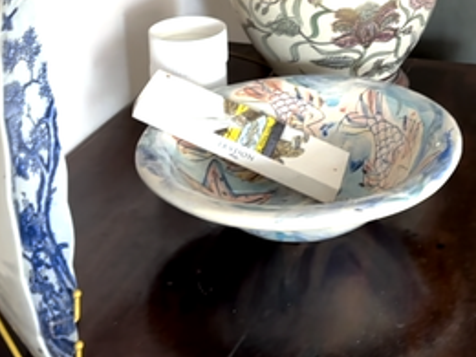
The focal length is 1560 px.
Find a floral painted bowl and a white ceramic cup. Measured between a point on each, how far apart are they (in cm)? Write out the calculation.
Floral painted bowl: pixel (326, 112), depth ≈ 154.9 cm
White ceramic cup: pixel (191, 48), depth ≈ 161.7 cm
Difference across the image ≈ 14.8 cm
Depth difference = 161.7 - 154.9 = 6.8 cm
Total distance = √(difference across the image² + depth difference²) = √(14.8² + 6.8²) = 16.3 cm
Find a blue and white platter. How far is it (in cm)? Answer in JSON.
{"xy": [15, 176], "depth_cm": 113.5}
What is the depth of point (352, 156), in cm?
150.8
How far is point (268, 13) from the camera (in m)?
1.650
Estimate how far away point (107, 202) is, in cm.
151.1
